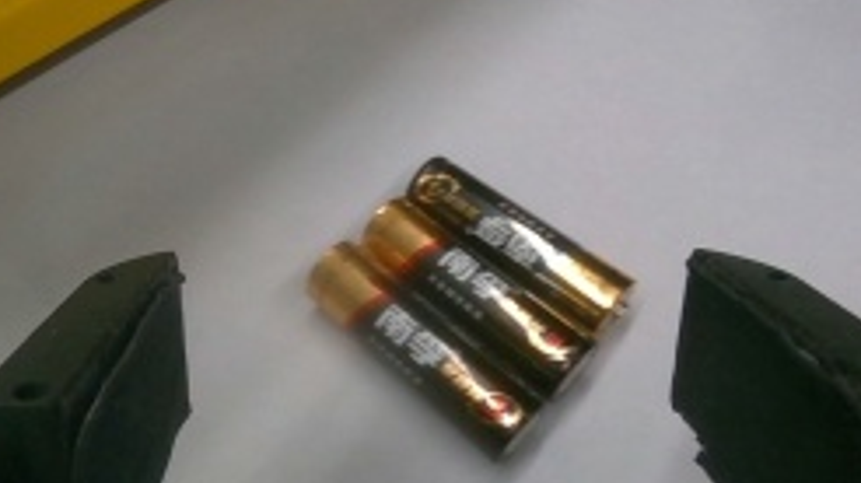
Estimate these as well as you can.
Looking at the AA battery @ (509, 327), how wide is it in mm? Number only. 14
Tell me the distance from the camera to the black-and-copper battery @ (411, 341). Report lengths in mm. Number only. 139
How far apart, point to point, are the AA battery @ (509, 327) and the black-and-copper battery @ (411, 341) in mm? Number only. 18
